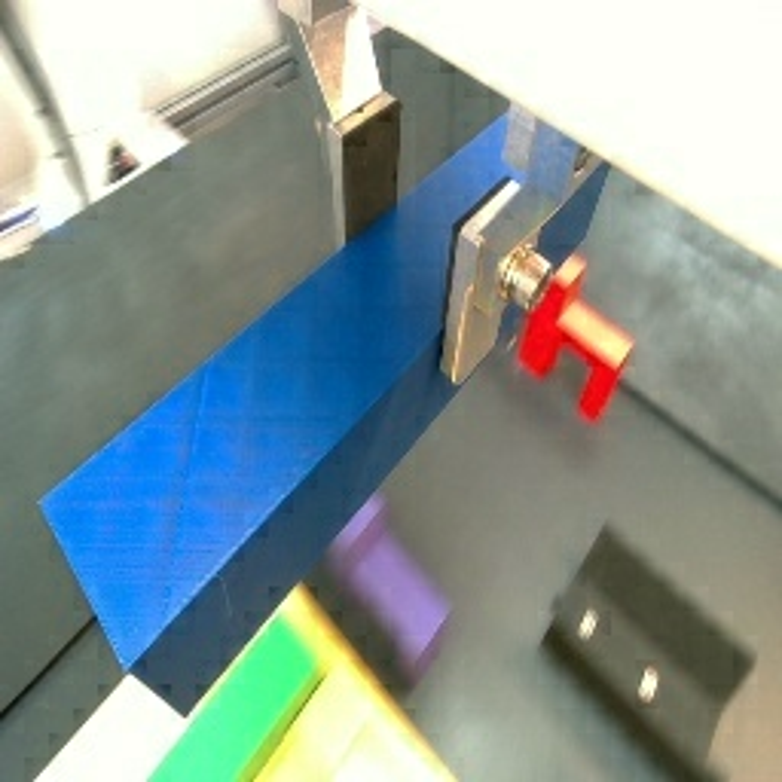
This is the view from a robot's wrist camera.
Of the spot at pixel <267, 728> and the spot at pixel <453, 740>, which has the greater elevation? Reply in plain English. The one that's higher is the spot at pixel <267, 728>.
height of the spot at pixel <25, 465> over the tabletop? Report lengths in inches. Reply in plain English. Relative to the tabletop, the height of the spot at pixel <25, 465> is 3.5 inches.
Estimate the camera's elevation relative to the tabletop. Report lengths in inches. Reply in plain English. The lens's height over the tabletop is 15.2 inches.
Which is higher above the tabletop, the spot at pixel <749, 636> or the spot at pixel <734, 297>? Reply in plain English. Of the spot at pixel <749, 636> and the spot at pixel <734, 297>, the spot at pixel <734, 297> is higher.
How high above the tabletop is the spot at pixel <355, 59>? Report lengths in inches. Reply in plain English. The spot at pixel <355, 59> is 12.8 inches above the tabletop.
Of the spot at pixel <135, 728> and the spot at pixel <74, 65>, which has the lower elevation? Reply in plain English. Of the spot at pixel <135, 728> and the spot at pixel <74, 65>, the spot at pixel <135, 728> is lower.
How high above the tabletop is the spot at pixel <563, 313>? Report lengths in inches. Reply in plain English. The spot at pixel <563, 313> is 2.9 inches above the tabletop.
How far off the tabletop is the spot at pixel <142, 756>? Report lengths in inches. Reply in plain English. The spot at pixel <142, 756> is 2.1 inches above the tabletop.
